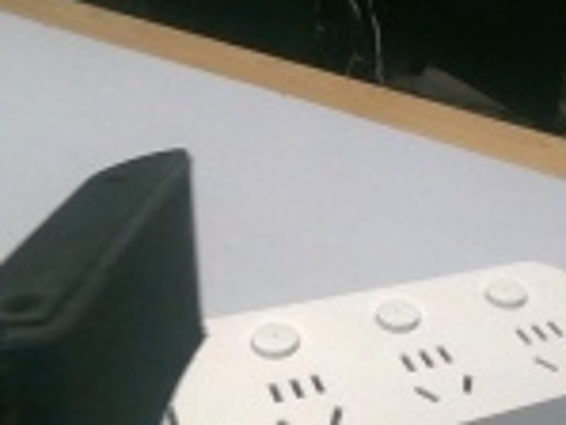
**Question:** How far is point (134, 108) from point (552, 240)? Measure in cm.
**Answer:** 25.1 cm.

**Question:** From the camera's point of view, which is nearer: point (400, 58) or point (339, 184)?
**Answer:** Point (339, 184).

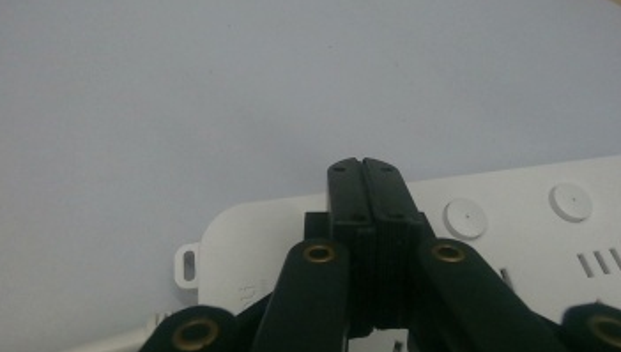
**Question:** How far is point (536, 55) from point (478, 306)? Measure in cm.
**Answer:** 21.5 cm.

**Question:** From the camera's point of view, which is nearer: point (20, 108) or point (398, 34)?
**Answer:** Point (20, 108).

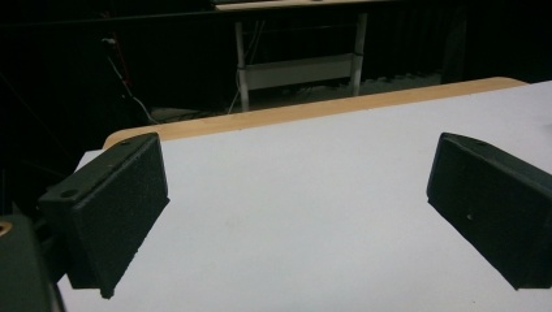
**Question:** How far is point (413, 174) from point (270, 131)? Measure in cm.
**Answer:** 19.7 cm.

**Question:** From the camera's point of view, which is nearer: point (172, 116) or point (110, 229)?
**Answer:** Point (110, 229).

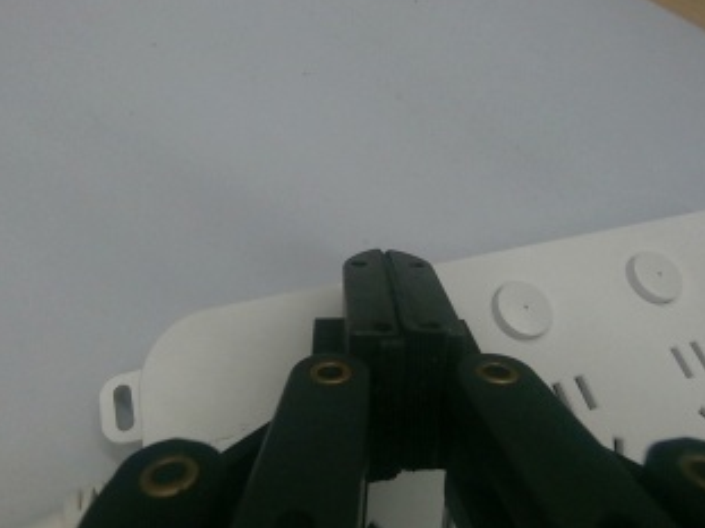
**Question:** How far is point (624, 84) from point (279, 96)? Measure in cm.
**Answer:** 15.6 cm.

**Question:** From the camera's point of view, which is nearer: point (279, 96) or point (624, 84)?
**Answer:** Point (279, 96).

